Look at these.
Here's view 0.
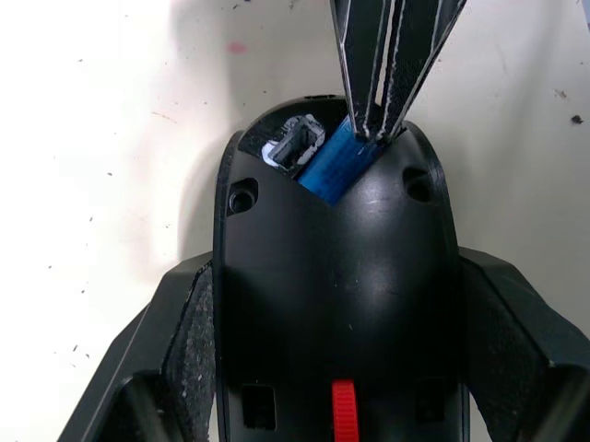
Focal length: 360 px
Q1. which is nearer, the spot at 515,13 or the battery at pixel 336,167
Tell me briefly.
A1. The battery at pixel 336,167 is closer to the camera.

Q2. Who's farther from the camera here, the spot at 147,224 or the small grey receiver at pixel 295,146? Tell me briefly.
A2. The spot at 147,224 is farther.

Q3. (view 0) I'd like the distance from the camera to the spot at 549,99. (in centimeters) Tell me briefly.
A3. The camera is 11.7 centimetres from the spot at 549,99.

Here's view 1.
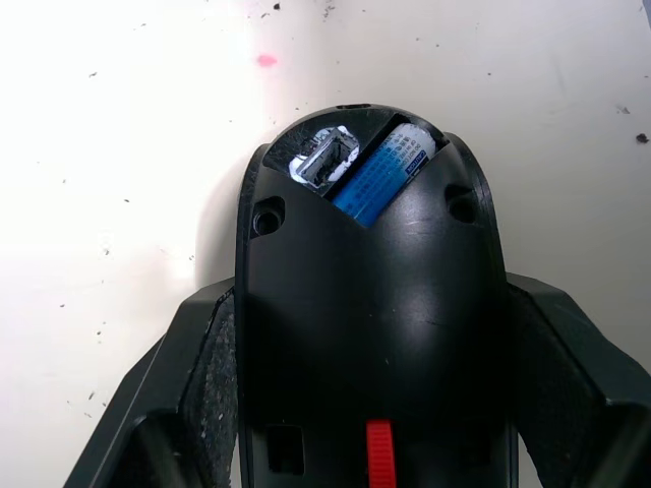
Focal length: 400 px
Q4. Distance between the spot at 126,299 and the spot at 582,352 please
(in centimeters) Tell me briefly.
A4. roughly 10.6 centimetres

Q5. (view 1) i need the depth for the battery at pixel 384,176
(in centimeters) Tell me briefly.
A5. The depth is 8.6 centimetres.

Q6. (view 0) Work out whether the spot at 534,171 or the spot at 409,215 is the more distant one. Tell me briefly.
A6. It's the spot at 534,171.

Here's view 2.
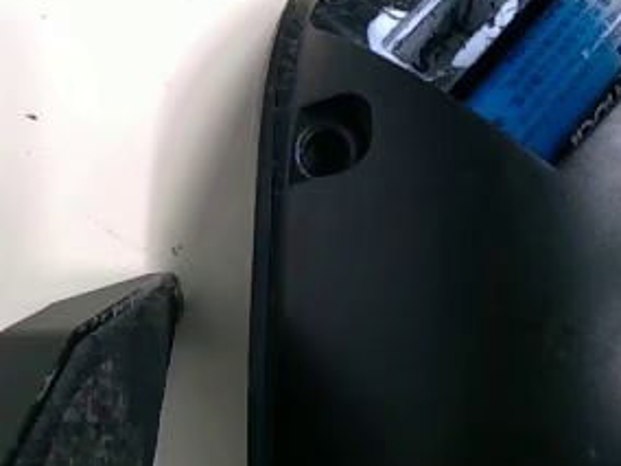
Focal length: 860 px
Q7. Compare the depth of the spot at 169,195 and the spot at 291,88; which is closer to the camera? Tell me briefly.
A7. The spot at 291,88 is nearer the lens.

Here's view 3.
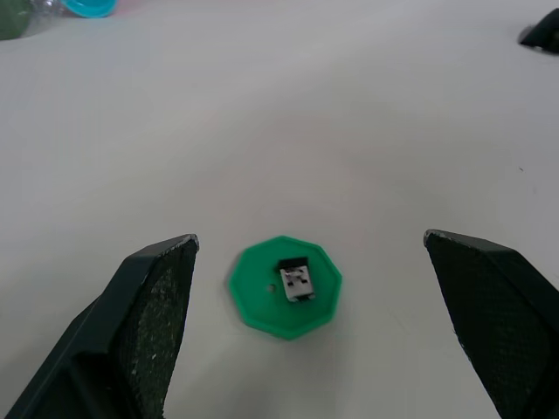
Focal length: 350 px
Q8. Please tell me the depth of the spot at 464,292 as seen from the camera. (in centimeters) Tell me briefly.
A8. Maybe 8.3 centimetres.

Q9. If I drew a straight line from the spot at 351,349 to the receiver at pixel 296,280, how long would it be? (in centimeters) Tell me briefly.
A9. Estimated: 3.7 centimetres.

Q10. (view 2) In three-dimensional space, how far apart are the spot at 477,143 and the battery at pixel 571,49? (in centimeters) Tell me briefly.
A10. Around 1.5 centimetres, point to point.

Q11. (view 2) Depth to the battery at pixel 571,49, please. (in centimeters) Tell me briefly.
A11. 9.0 centimetres.

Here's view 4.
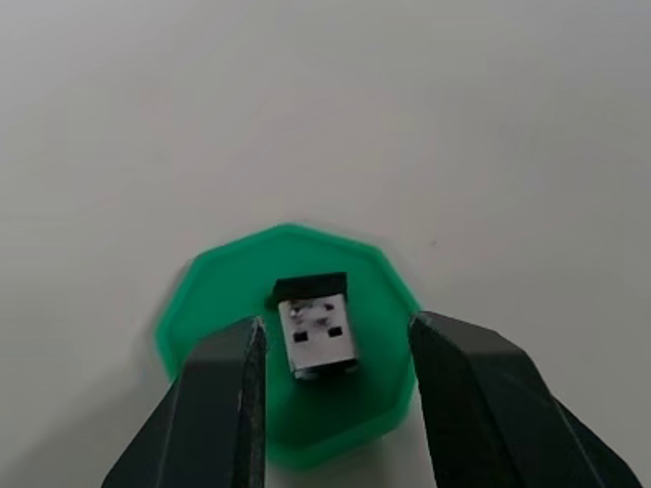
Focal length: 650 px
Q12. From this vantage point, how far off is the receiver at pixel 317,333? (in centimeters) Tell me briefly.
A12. About 11.3 centimetres from the camera.

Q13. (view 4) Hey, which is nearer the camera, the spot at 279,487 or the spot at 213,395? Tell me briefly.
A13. The spot at 213,395, I think.

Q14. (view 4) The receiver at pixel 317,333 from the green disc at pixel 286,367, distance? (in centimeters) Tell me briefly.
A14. Just about 0.9 centimetres.

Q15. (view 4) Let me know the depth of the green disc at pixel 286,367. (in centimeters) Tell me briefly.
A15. It's 11.5 centimetres away.

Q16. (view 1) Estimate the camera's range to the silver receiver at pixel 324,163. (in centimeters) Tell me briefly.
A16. I'd estimate 8.8 centimetres.

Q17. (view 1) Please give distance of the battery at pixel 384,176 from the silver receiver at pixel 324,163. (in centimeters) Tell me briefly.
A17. About 1.3 centimetres.

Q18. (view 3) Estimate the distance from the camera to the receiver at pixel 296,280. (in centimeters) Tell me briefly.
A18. It's 15.5 centimetres away.

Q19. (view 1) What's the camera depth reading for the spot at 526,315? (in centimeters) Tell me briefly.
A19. It's roughly 7.4 centimetres from the lens.

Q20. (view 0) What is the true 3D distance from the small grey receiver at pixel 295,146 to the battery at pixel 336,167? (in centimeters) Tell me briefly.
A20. ~1.1 centimetres

